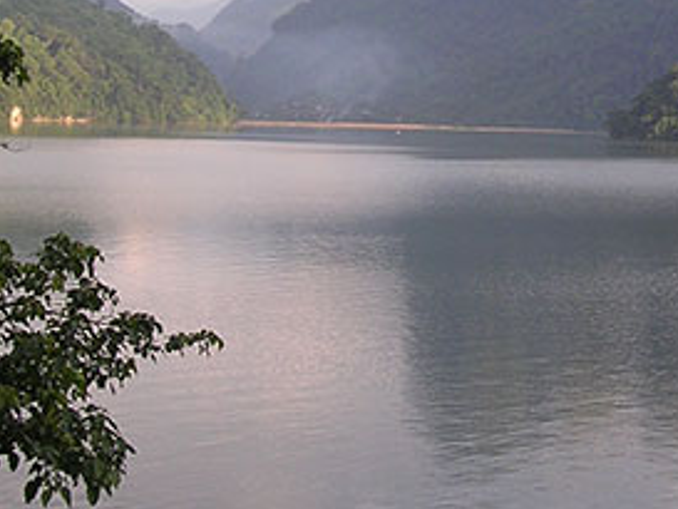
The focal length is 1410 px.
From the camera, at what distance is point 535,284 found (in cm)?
5273

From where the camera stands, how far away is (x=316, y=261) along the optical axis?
59.0m

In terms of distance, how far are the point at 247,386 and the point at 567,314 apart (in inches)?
574

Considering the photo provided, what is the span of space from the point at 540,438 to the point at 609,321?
15.6 m

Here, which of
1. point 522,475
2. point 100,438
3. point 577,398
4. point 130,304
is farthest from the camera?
point 130,304

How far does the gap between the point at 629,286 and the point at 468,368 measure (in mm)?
16694

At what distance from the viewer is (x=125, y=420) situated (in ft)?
102

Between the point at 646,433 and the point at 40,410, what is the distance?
812 inches

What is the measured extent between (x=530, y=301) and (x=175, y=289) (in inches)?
491

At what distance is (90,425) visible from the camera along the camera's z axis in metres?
11.9

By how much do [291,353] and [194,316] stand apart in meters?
7.06

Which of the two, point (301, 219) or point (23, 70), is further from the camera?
point (301, 219)

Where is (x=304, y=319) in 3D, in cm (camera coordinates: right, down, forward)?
(-104, 199, 4480)

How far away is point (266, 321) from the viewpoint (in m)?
44.1

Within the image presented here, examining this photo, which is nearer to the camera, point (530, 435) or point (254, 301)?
point (530, 435)

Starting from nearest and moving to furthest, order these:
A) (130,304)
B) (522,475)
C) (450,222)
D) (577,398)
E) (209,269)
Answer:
(522,475) < (577,398) < (130,304) < (209,269) < (450,222)

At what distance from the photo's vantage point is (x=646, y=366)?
37247 millimetres

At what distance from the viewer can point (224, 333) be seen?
4200 cm

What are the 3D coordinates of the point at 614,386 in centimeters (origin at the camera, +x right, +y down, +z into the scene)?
(678, 324, 3464)

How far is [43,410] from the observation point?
11.3 metres

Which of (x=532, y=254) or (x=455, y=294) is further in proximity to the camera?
(x=532, y=254)

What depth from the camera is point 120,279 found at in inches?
2082

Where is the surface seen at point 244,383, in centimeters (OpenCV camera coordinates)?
(-224, 310, 3515)
